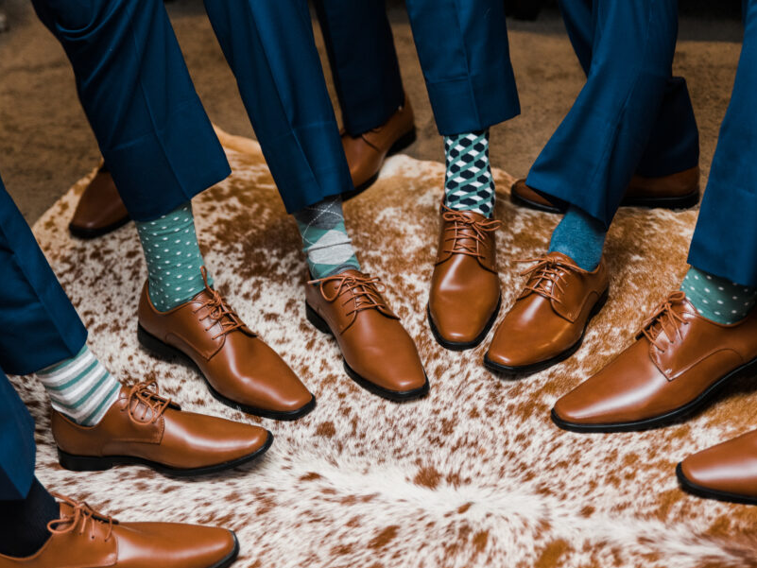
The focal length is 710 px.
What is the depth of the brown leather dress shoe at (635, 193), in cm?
149.5
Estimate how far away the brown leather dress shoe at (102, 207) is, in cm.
160.0
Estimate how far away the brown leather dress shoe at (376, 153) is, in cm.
170.0
